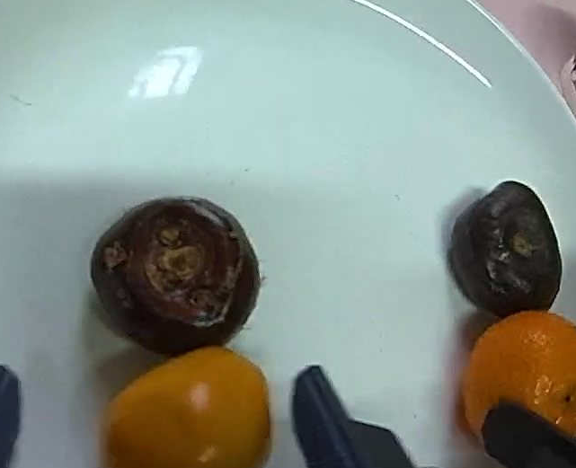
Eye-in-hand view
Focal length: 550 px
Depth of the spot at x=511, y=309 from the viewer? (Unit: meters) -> 0.179 meters
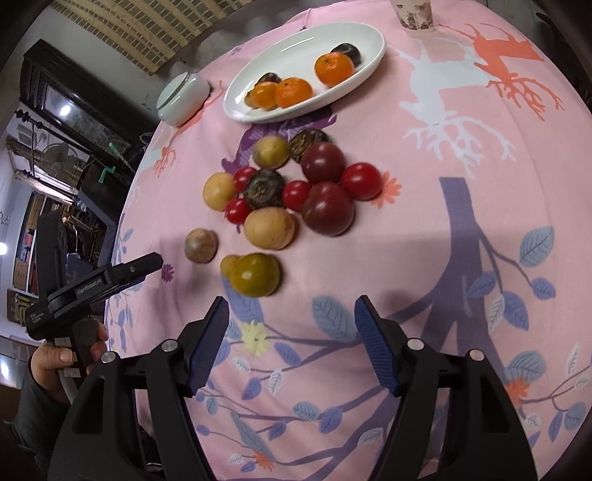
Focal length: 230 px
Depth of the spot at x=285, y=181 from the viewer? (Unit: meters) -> 0.225 meters
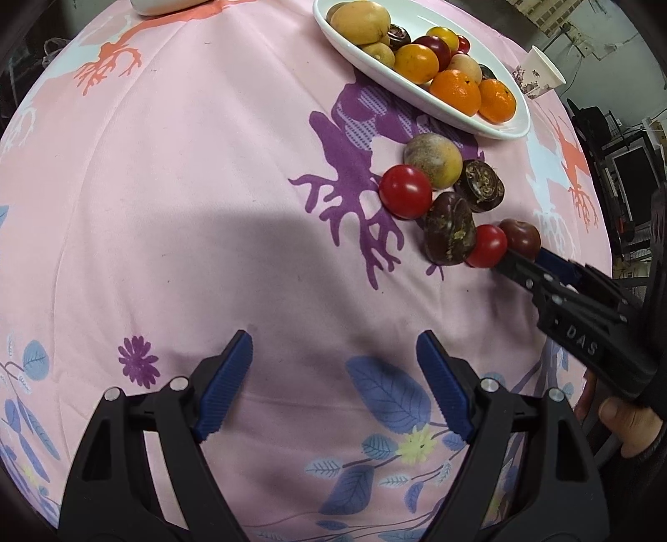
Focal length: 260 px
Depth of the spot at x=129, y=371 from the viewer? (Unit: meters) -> 0.097 meters
